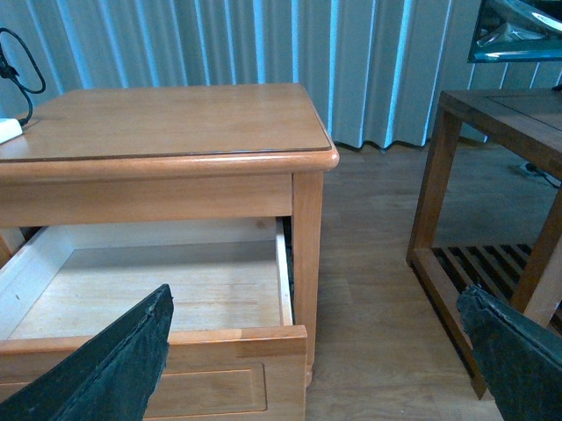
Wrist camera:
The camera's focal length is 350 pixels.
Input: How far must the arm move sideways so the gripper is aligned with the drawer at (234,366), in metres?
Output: 0.050 meters to the left
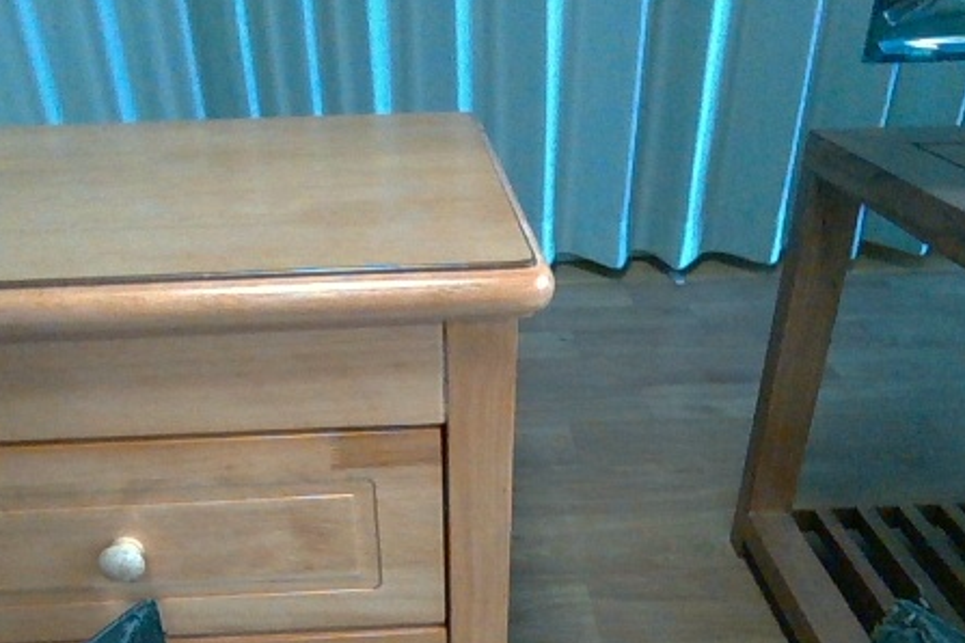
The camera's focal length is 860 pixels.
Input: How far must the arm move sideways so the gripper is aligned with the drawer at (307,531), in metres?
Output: 0.084 meters to the left
